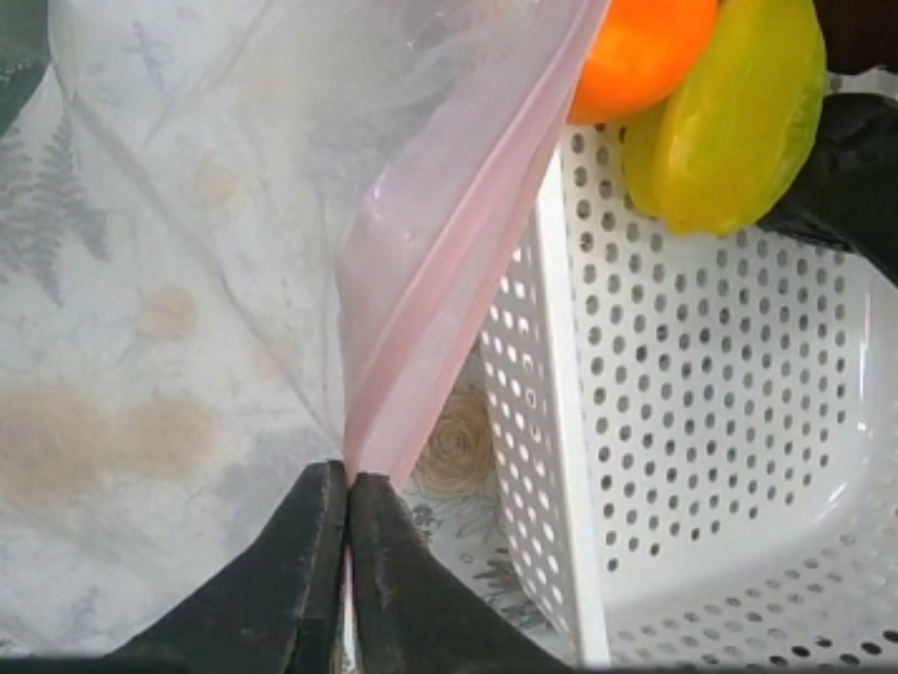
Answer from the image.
If this photo were placed immediately to the left of another photo, would the yellow-green fruit near (713, 157) be closer to the join than to this photo's outer edge?
Answer: yes
Splitting the image down the middle, would the right piece hold less or more of the yellow-green fruit near (713, 157) than the left piece?
Answer: more
